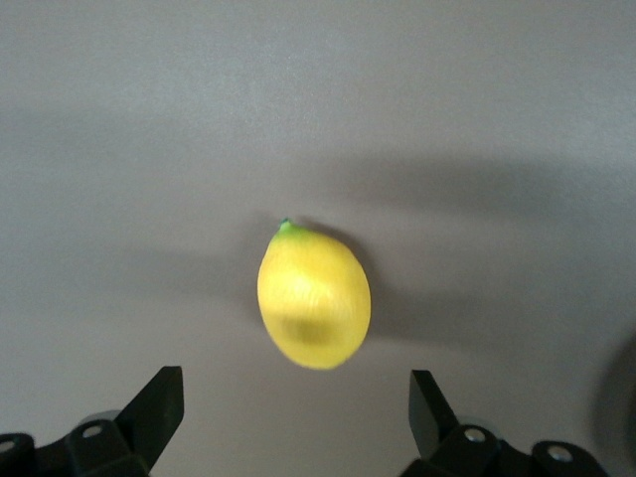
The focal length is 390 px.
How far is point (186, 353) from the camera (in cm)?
28.4
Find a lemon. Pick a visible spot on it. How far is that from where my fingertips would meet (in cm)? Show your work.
Where the fingertips would meet: pixel (296, 388), depth ≈ 16.4 cm
Lemon: pixel (314, 295), depth ≈ 20.2 cm
Forward = object depth - fingertip depth = 20.2 - 16.4 = 3.8 cm
Right of the fingertips ≈ 0.7 cm
Down from the fingertips ≈ -3.5 cm
Straight-line distance = √(forward² + right² + down²) = √(3.8² + 0.7² + (-3.5)²) = 5.2 cm
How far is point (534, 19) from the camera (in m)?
0.210
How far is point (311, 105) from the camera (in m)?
0.233
